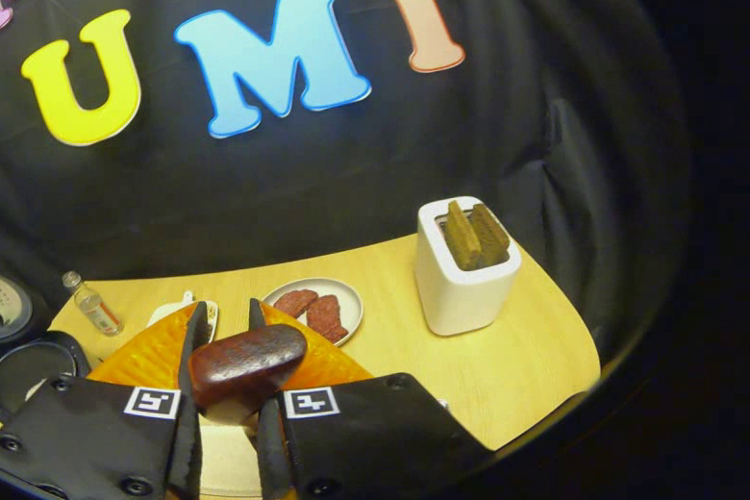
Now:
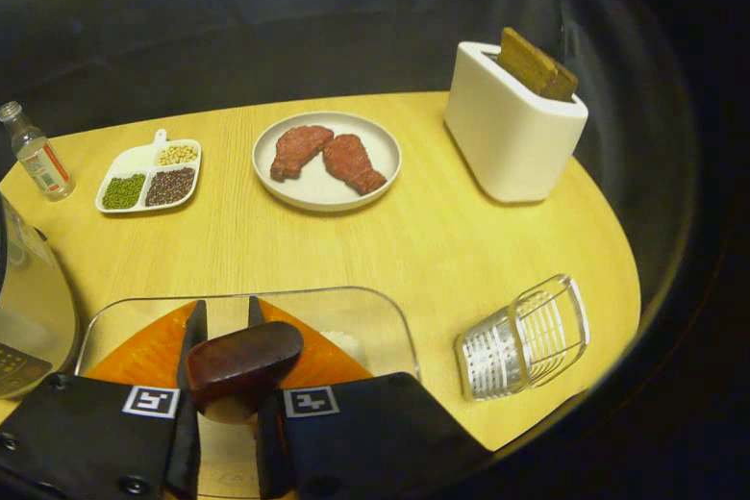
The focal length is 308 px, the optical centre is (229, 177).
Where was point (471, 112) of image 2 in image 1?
[426, 270]
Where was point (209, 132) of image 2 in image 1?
[225, 293]
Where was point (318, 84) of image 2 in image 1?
[313, 240]
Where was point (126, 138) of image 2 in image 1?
[161, 294]
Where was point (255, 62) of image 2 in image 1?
[259, 230]
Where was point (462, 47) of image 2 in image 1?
[421, 215]
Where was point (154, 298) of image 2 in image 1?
hidden
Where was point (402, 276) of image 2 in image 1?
hidden
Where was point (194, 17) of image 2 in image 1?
[207, 197]
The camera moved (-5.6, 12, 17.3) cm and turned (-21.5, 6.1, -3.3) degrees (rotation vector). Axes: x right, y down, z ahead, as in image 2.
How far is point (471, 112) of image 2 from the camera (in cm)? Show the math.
In image 1: (426, 270)
Lens distortion: too large to triangulate
Depth ≈ 31.3 cm
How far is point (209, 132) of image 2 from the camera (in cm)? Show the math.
In image 1: (225, 293)
Lens distortion: too large to triangulate
Depth ≈ 55.5 cm
